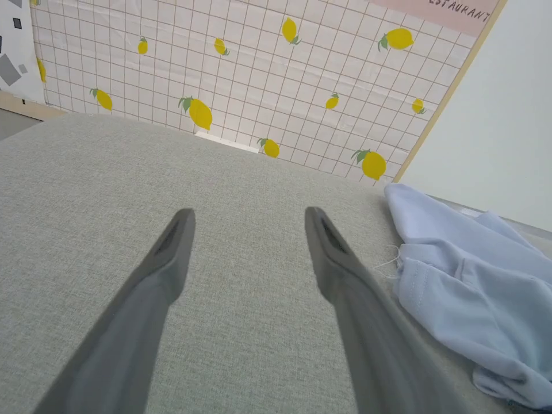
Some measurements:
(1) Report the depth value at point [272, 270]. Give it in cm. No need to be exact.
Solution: It's roughly 25 centimetres from the lens.
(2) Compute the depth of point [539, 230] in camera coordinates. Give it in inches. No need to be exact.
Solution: It's 50 inches away.
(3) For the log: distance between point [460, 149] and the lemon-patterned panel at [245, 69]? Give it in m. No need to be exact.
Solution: 0.83 metres
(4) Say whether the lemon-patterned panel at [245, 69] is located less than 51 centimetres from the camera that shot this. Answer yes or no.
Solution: no
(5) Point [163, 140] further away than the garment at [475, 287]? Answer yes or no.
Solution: yes
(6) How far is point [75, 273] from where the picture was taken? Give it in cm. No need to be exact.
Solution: Roughly 19 centimetres from the viewpoint.
